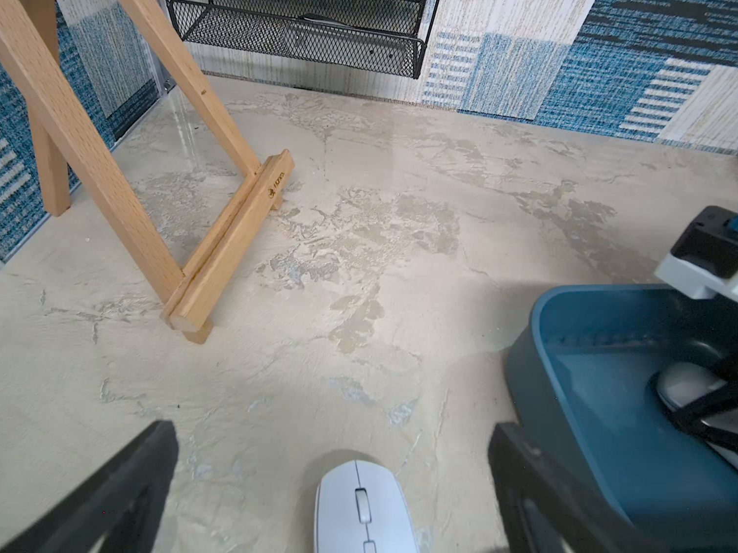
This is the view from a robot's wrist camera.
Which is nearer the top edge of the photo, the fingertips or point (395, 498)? The fingertips.
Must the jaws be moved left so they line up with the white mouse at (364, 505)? Nope.
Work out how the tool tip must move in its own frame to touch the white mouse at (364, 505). Right by 1.5 cm, down by 11.7 cm, forward by 4.3 cm.
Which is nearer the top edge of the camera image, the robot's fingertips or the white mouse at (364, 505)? The robot's fingertips.
